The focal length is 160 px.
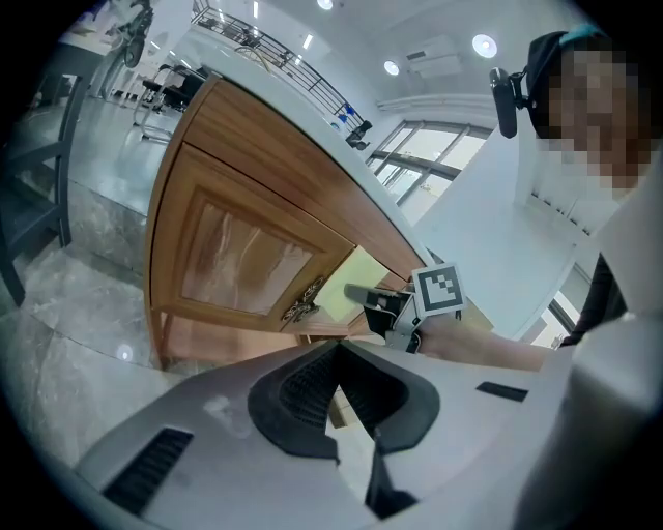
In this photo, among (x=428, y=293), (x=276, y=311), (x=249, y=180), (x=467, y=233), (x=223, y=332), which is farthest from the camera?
(x=467, y=233)

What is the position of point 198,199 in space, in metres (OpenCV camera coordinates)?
(-0.155, -0.075, 0.136)

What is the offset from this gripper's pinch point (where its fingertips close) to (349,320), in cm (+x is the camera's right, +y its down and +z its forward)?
(3.7, 11.8, 35.5)

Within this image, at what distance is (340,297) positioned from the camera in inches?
11.49

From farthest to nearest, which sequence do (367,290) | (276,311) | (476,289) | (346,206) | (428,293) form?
(476,289) → (276,311) → (367,290) → (346,206) → (428,293)

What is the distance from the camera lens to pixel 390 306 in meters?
0.226

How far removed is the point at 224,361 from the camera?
0.405 m

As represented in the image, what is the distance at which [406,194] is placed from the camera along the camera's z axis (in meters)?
3.417

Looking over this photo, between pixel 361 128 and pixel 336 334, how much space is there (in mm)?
676

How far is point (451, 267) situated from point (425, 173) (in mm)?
4233

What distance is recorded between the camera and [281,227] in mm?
199

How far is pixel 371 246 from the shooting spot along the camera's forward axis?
0.284 metres

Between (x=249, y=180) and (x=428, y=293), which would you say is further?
(x=428, y=293)

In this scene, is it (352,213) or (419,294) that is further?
(352,213)

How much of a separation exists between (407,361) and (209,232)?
240mm

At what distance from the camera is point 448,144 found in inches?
113.13

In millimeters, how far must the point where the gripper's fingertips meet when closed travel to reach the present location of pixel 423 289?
135

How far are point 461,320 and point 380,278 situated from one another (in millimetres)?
148

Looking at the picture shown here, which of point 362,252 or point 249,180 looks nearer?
point 249,180

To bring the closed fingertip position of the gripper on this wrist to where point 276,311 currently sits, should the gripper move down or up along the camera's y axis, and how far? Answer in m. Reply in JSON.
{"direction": "down", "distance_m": 0.042}

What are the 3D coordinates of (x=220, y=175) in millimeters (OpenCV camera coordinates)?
(-122, -96, 131)

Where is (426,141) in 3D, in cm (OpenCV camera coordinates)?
(260.9, -355.0, 339.8)

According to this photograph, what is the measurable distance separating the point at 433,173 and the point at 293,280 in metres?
4.260

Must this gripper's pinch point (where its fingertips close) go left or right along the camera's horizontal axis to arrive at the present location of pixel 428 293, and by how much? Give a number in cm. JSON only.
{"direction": "right", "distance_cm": 11.3}

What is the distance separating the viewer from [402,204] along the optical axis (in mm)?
3430

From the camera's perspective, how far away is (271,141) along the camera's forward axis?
130mm

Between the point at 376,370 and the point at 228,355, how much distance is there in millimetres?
583
